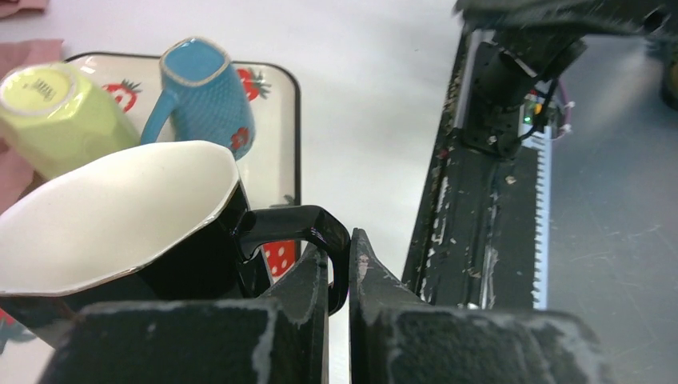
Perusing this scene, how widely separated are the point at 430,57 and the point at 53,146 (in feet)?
1.450

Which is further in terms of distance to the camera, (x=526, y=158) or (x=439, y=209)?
(x=526, y=158)

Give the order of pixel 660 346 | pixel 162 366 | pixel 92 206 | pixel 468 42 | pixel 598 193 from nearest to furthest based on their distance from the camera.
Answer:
pixel 162 366 < pixel 92 206 < pixel 660 346 < pixel 598 193 < pixel 468 42

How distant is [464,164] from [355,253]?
333 millimetres

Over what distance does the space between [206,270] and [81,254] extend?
5.4cm

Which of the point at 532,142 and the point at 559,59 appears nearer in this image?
the point at 559,59

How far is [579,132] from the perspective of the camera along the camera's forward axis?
0.462m

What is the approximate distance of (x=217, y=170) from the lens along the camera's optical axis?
0.424 feet

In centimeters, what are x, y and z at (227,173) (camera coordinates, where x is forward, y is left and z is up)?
(12.5, 4.2, 0.7)

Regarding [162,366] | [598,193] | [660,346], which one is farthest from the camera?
[598,193]

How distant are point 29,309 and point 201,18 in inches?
17.87

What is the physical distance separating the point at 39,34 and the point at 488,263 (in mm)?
571

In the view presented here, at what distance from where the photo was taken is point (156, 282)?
10.0 cm

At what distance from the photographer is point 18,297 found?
9.5 centimetres

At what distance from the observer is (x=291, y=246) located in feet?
1.073

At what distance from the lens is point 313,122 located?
405mm

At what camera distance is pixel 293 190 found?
0.357 m

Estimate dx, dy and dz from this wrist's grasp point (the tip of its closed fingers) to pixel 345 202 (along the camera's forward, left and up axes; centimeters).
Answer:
(21.5, -0.3, 0.8)

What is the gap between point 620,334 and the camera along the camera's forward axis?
340 mm

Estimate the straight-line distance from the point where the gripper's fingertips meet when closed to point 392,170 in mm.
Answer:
253

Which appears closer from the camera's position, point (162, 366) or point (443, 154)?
point (162, 366)

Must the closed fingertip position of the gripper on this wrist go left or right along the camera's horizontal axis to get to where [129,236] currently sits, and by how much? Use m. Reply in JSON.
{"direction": "left", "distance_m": 0.084}

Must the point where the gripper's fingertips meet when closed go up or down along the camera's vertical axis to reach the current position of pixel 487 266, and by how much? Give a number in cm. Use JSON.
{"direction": "down", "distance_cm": 5.7}

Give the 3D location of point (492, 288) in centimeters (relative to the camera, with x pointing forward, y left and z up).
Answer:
(34.2, -14.8, -9.5)

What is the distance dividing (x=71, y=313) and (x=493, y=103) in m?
0.462

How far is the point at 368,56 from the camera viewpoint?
0.470 m

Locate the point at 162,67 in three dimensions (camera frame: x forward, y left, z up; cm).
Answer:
(27.7, 14.7, 10.1)
